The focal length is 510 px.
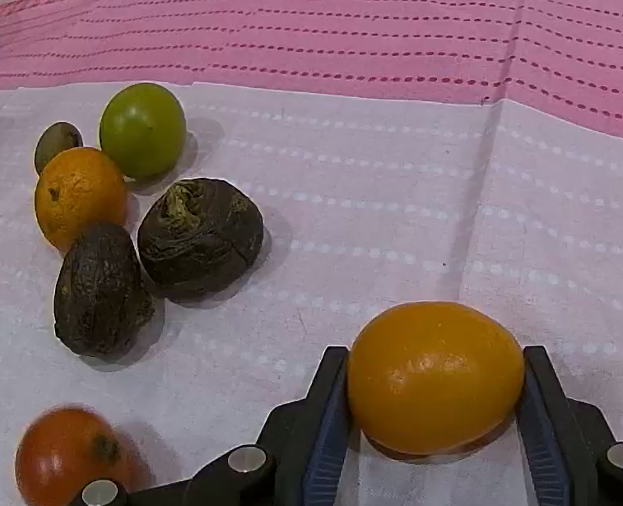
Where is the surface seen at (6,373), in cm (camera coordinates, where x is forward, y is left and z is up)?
(15.0, 10.8, -4.1)

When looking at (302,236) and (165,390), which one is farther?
(302,236)

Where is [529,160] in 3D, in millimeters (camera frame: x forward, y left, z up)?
(158, -73, 32)

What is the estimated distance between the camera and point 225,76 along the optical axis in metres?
0.23

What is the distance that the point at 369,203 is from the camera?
161 mm

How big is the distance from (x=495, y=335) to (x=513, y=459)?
3.1 centimetres

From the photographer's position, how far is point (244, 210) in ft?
0.48

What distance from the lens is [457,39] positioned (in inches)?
8.34

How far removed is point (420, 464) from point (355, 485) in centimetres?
1.6

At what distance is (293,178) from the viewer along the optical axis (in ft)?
0.58

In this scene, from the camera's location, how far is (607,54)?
0.19 m

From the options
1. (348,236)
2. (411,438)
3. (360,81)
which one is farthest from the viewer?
(360,81)

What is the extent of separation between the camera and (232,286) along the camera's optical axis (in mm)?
152

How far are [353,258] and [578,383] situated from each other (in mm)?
72

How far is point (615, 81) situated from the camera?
17.8 cm

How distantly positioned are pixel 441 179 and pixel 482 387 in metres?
0.08

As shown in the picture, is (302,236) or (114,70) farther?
(114,70)

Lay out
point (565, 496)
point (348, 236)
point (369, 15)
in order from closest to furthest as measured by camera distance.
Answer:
point (565, 496) → point (348, 236) → point (369, 15)

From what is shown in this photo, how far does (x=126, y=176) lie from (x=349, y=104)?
0.300ft

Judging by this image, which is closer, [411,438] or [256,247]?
[411,438]

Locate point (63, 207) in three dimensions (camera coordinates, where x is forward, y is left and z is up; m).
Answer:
(0.156, 0.084, 0.014)

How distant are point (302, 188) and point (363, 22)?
11.6 cm

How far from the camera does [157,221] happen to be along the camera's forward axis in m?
0.14
